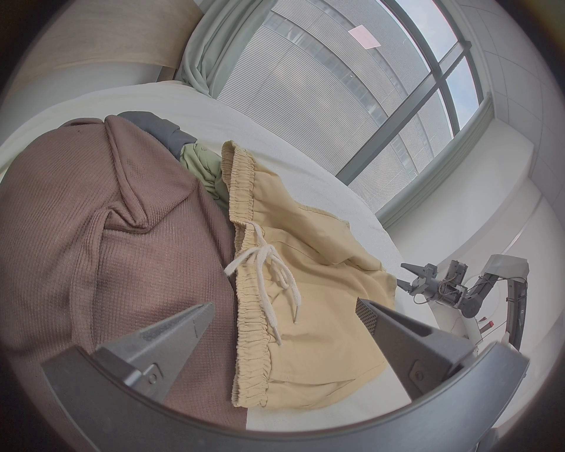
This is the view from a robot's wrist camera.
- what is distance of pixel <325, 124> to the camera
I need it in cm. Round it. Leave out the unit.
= 110
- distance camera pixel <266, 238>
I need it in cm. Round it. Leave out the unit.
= 18
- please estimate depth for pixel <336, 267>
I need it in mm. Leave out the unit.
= 240
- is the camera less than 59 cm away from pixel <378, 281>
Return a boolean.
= True
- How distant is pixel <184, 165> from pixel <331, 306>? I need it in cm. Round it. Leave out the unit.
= 30
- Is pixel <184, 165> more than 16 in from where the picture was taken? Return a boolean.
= False
